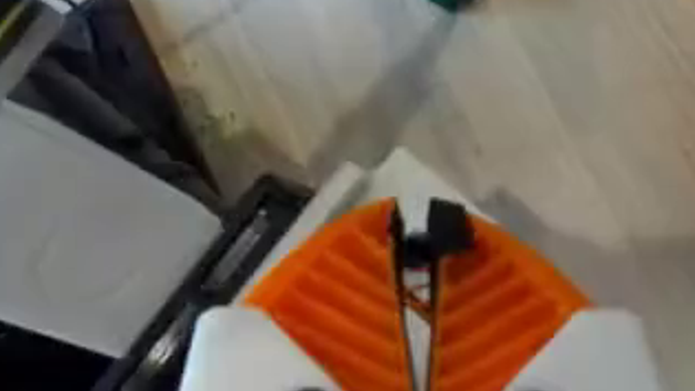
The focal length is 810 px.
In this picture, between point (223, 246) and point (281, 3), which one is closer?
point (223, 246)

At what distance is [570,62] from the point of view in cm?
42.6

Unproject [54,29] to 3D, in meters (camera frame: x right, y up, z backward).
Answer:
(-0.070, 0.040, -0.201)

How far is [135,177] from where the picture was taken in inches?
9.69

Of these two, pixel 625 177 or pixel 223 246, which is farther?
pixel 625 177

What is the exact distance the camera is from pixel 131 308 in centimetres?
25.6

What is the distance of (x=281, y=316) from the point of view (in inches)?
6.27

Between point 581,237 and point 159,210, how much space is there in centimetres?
24.4

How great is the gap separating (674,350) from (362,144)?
0.200 m

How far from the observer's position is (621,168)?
1.356ft

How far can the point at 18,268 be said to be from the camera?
22.8 cm

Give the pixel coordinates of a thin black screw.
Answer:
[429, 235]

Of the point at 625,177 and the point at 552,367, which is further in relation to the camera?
the point at 625,177

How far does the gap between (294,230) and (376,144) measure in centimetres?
20.3

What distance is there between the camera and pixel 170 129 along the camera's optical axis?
48.7 centimetres

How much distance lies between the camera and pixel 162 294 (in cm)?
26.0

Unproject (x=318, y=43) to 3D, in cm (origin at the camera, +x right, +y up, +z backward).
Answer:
(-1.6, 8.8, -47.3)
